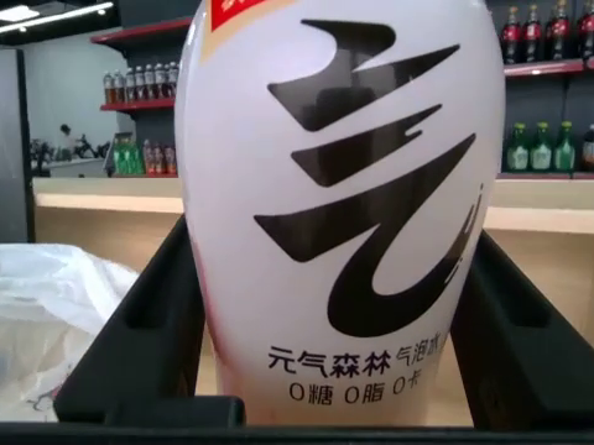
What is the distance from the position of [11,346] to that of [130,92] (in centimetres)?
203.1

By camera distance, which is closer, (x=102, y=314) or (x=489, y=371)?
(x=489, y=371)

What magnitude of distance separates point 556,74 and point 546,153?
33.5cm

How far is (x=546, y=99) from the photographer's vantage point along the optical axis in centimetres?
175.1

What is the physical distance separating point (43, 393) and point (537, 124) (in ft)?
6.568

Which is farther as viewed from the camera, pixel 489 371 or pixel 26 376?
pixel 26 376

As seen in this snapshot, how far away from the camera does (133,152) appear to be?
2.307 metres

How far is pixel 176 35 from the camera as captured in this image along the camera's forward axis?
2.059m

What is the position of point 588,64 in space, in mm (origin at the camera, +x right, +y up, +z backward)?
(1073, 582, -1486)

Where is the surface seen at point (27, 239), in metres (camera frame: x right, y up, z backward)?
(-0.371, -0.023, -0.548)

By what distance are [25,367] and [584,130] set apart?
6.794ft

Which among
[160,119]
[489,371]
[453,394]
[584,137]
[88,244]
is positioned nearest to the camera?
[489,371]

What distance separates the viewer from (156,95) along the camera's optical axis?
6.977 ft

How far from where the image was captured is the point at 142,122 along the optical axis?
7.532 feet

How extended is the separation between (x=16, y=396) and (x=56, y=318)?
0.085 metres

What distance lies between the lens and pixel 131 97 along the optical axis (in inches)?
85.93

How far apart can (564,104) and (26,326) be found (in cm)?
203.3

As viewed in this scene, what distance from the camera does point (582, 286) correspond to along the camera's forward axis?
0.413 m

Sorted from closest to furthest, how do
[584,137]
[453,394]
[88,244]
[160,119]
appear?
[453,394], [88,244], [584,137], [160,119]

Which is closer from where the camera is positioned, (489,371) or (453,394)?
(489,371)

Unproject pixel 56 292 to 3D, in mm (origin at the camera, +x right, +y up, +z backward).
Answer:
(-245, -71, -405)

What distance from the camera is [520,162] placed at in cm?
175.2

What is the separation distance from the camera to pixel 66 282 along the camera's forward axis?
402mm
